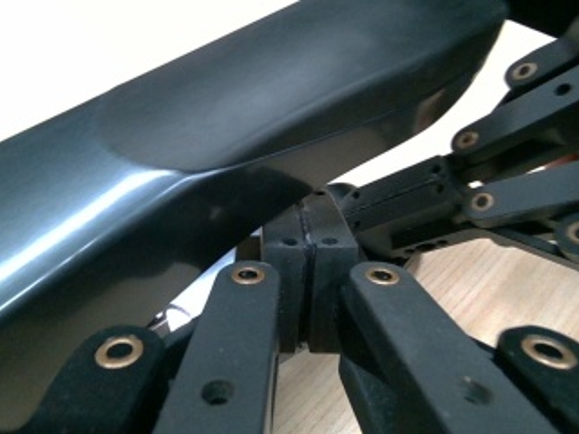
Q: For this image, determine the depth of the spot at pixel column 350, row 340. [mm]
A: 79 millimetres
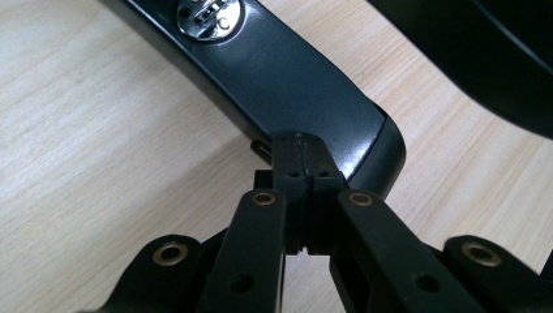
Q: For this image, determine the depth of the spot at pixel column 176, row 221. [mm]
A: 105 millimetres
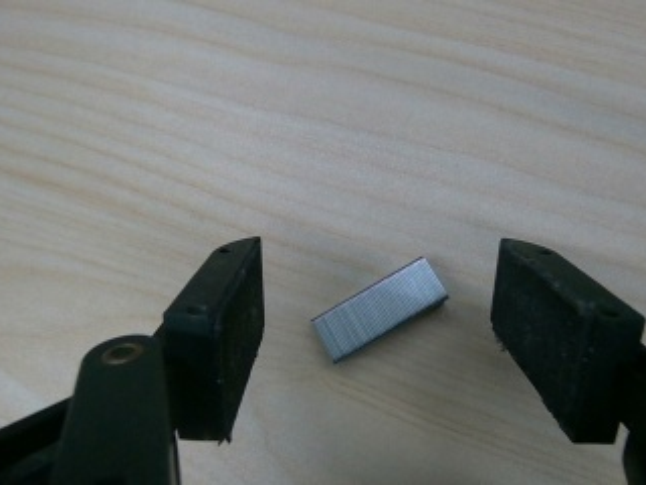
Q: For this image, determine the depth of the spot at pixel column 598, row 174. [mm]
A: 120 millimetres
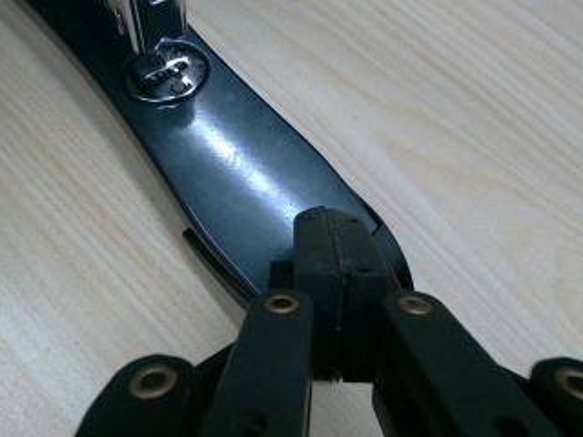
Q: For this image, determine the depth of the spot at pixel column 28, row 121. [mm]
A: 131 millimetres
